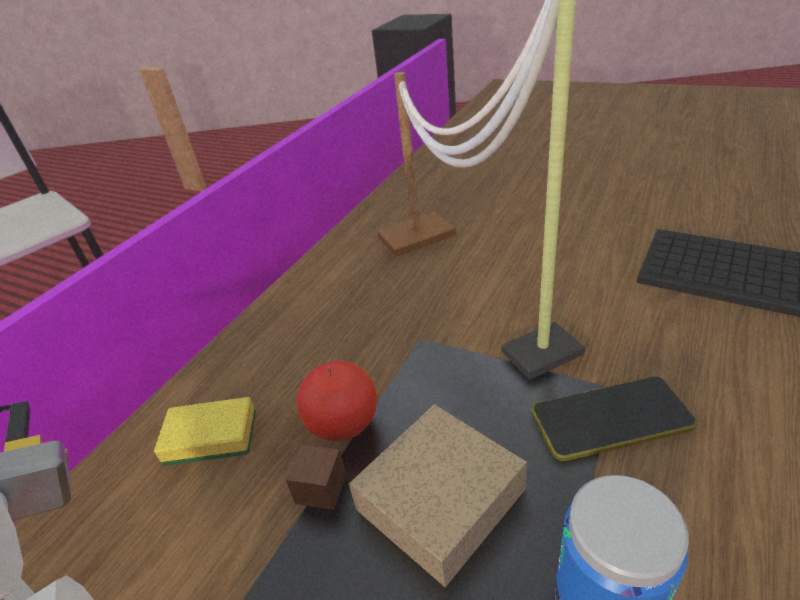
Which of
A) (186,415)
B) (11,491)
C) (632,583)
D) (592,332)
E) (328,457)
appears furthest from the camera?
(592,332)

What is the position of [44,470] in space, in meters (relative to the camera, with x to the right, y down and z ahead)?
(-0.255, 0.122, 0.388)

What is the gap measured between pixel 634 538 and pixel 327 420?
294 millimetres

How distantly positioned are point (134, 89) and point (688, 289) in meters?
3.932

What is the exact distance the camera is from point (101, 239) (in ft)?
8.813

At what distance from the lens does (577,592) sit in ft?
1.188

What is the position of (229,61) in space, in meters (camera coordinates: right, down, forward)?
(-1.121, -1.568, 3.551)

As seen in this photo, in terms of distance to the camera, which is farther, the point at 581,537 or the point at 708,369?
the point at 708,369

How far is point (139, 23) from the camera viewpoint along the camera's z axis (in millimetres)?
3411

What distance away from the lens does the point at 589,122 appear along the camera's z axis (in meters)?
1.191

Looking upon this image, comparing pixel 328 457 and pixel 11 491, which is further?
pixel 328 457

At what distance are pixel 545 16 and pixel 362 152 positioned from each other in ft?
2.779

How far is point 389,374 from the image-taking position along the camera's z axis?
64.8cm

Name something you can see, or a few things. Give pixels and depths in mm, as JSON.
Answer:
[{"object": "jar", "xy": [621, 543], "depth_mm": 334}, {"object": "box", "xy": [439, 491], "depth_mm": 467}]

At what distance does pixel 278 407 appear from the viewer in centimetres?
62.5

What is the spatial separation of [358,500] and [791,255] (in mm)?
647

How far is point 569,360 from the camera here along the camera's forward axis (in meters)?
0.627

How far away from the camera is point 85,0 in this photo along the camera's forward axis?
333.1cm
